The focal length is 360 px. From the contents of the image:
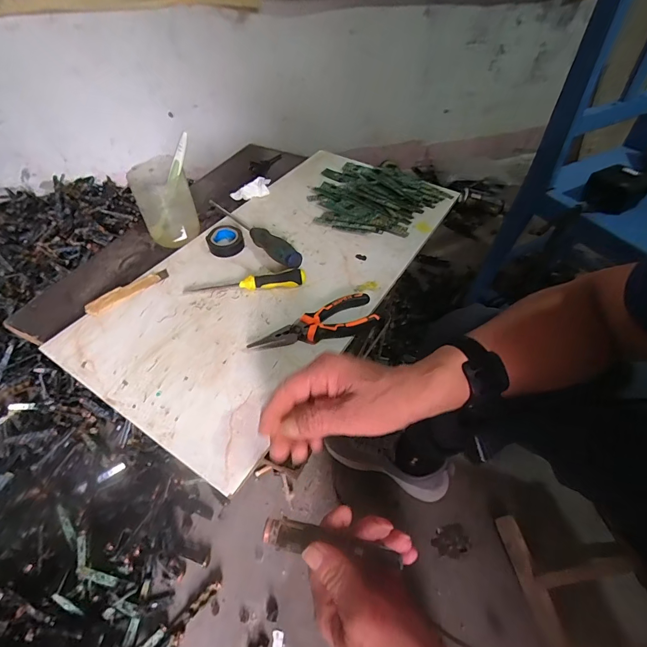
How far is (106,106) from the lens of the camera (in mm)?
1063

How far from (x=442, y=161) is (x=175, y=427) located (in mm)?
1231

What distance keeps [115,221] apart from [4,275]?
33.3 centimetres

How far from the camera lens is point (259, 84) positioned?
109.1 cm

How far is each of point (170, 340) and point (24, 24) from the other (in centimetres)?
104.9

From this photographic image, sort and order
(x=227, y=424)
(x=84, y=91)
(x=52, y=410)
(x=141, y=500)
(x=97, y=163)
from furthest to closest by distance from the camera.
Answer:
(x=97, y=163)
(x=84, y=91)
(x=52, y=410)
(x=141, y=500)
(x=227, y=424)

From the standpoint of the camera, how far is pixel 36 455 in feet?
2.409

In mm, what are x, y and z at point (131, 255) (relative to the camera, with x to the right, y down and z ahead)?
(-287, -102, 543)

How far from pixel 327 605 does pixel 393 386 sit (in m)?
0.156

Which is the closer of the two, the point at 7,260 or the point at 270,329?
the point at 270,329

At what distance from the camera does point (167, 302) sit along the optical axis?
0.468 meters

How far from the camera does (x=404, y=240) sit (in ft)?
1.771

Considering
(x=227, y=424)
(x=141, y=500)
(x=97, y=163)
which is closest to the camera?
(x=227, y=424)

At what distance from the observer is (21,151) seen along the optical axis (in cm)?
109.3

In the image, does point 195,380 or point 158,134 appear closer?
point 195,380

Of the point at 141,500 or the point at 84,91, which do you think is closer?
the point at 141,500

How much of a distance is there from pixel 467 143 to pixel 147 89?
98.9 cm

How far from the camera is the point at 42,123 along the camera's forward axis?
105.9cm

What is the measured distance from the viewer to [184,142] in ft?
1.468

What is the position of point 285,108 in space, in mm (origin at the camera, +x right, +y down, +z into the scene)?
(-120, -687, 1161)

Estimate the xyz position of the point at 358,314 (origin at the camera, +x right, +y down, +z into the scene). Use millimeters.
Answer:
(44, -12, 458)

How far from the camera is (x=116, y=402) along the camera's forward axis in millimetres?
376

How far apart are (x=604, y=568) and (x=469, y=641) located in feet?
0.795
